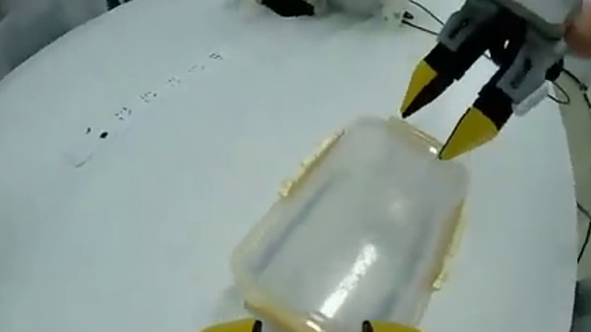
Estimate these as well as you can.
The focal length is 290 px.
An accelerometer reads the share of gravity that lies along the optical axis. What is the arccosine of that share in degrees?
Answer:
40 deg
